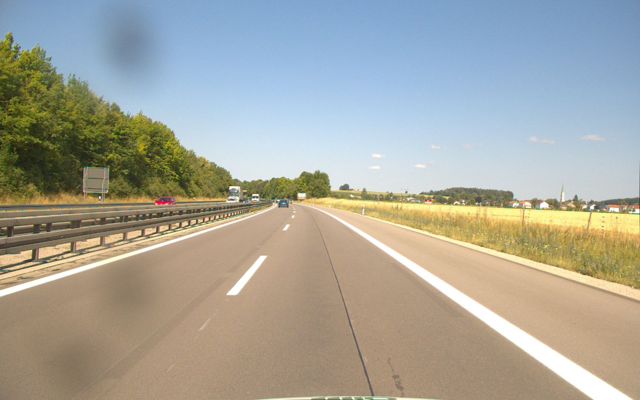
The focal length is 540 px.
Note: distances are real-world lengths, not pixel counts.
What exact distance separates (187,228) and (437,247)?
44.4 ft

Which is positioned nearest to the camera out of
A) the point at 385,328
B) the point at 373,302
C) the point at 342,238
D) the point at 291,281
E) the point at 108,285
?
the point at 385,328

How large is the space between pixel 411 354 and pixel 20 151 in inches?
2282

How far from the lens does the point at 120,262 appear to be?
41.4 feet

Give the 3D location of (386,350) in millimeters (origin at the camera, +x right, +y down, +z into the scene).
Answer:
(612, 1475, 5410)

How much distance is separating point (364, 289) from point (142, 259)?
21.7ft

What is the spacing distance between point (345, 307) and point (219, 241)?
1172 cm

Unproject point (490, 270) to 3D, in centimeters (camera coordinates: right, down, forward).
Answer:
(360, 152, 1170)

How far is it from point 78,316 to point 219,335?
211 cm

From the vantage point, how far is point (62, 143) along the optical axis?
5343cm

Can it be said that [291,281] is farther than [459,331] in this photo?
Yes

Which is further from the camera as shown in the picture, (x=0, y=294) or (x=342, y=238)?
(x=342, y=238)

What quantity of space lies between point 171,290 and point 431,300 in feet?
13.8

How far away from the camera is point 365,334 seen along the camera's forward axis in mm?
6040

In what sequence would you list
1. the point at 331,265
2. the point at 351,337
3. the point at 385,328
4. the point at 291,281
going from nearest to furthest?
the point at 351,337, the point at 385,328, the point at 291,281, the point at 331,265

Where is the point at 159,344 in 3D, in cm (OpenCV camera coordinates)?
(-174, 148, 566)

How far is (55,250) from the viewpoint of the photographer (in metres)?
14.2

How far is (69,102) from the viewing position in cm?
5745

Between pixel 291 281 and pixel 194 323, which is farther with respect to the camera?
pixel 291 281

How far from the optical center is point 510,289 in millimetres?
9206

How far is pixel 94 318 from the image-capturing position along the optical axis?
6.80m

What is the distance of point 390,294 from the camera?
338 inches

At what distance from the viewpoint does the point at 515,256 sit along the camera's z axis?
49.0 feet
